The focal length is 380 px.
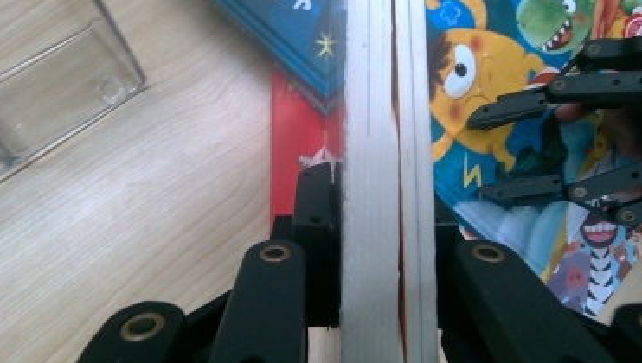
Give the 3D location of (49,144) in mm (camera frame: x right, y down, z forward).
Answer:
(-149, -20, 205)

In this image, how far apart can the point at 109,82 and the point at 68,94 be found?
0.075ft

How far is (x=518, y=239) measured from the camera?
226 millimetres

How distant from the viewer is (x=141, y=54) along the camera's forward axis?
221mm

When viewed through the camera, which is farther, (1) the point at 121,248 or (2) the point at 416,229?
(1) the point at 121,248

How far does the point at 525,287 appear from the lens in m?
0.064

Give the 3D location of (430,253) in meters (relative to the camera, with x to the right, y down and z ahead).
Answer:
(0.021, 0.014, 0.074)

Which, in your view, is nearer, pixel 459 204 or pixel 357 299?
pixel 357 299

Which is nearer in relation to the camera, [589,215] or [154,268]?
[154,268]

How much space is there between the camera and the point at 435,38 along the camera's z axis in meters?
0.230

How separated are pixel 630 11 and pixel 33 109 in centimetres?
39.0

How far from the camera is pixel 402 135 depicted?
76 millimetres

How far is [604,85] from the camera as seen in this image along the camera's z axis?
194 millimetres

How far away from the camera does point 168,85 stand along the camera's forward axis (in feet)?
0.729

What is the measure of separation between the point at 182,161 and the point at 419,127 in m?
0.173

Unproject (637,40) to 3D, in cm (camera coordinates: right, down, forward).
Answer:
(17.4, -7.8, 20.8)

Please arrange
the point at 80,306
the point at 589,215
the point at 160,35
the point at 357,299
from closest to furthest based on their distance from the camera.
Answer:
the point at 357,299
the point at 80,306
the point at 160,35
the point at 589,215

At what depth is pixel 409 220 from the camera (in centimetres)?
7.4

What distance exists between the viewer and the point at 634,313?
0.196 ft

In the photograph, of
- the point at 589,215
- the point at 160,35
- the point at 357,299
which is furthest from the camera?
the point at 589,215

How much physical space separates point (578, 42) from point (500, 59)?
64mm

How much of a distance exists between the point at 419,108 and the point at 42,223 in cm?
21.2
